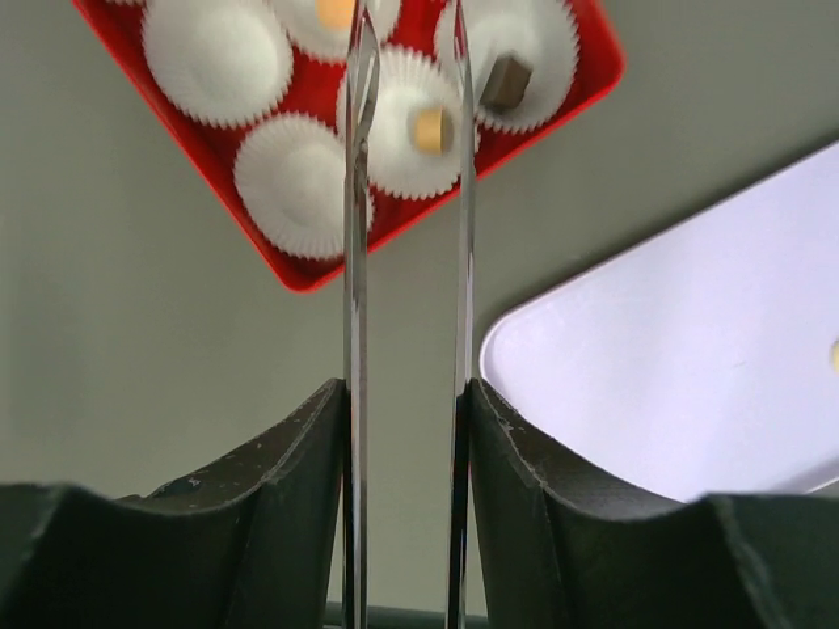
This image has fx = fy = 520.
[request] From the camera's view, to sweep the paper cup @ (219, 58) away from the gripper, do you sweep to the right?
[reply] no
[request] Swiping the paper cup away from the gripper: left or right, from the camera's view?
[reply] left
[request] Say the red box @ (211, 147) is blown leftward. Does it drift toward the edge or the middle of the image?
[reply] the edge
